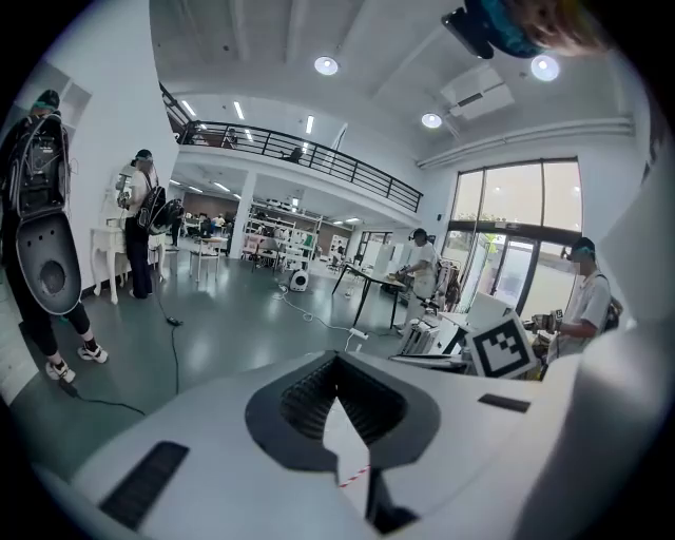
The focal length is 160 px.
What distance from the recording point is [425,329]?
1.337 m

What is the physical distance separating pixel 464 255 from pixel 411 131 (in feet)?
14.755

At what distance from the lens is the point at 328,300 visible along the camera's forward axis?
3038 mm

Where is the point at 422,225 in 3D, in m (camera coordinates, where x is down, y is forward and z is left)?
(-1.552, 4.807, -2.875)

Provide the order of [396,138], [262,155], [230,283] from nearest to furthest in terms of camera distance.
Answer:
[230,283] < [262,155] < [396,138]

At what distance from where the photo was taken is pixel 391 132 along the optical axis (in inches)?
163.34

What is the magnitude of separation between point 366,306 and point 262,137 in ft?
18.202

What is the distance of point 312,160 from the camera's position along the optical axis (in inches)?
156.75

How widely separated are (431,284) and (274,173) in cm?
441.6

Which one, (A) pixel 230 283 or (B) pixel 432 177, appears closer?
(A) pixel 230 283

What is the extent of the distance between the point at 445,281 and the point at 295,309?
2.242 metres

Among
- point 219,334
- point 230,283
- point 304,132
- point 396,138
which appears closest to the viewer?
point 219,334

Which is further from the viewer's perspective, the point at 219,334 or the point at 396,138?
the point at 396,138

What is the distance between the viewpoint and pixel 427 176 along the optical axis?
4.710 m

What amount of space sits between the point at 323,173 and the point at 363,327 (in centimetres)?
392.5

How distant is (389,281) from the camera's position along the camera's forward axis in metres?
2.324

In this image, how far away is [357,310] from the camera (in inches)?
113.42

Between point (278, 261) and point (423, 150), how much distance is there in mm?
6205

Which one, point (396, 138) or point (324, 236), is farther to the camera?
point (324, 236)

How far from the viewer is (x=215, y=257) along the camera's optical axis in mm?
2281

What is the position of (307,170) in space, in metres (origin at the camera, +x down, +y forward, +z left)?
(-2.712, 3.798, 0.759)

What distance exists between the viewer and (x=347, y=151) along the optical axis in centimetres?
457.7

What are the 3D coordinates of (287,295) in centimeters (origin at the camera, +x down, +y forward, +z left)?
(42.6, 272.2, 85.4)
